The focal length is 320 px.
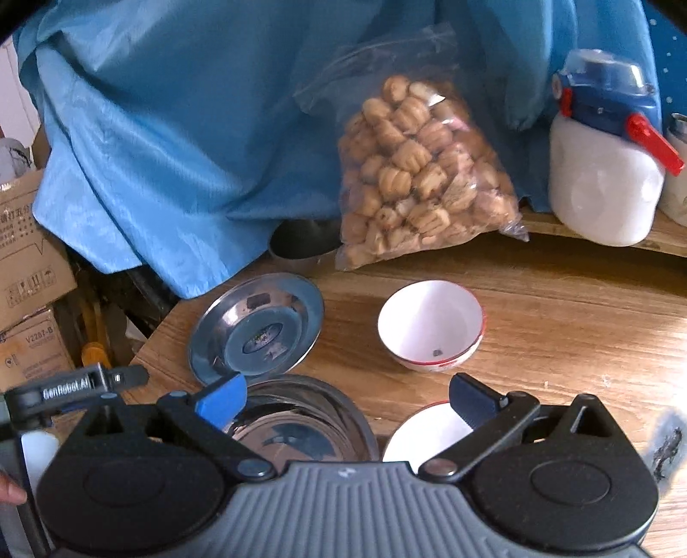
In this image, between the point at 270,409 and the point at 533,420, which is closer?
the point at 533,420

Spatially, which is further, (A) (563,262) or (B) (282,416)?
(A) (563,262)

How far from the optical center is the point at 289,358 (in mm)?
291

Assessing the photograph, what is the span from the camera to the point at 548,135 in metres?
0.219

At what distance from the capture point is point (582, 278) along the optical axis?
26.6 centimetres

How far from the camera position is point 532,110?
0.649 ft

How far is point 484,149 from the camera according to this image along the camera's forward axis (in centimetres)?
22.4

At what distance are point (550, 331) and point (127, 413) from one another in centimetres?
29.6

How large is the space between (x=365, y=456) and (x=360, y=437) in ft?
0.047

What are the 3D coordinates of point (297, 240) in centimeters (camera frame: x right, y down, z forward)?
(-6.1, -7.1, 38.5)

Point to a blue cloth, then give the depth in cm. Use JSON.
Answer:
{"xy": [193, 128], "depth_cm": 32.9}

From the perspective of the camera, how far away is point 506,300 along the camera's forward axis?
0.279m

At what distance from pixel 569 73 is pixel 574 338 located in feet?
0.720

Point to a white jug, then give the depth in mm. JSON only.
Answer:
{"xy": [601, 171], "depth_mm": 163}

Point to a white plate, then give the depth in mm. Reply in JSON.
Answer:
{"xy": [425, 434], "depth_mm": 188}

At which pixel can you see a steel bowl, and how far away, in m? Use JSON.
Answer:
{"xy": [301, 244], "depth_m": 0.383}

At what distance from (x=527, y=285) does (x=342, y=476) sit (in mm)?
295

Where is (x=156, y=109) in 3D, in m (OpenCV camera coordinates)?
(-0.241, -0.238, 0.296)

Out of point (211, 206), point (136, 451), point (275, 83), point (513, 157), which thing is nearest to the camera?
point (136, 451)

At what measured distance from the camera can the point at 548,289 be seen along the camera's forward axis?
10.68 inches

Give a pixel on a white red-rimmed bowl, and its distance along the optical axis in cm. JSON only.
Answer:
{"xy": [432, 326], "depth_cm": 26.5}

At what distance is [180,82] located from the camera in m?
0.264
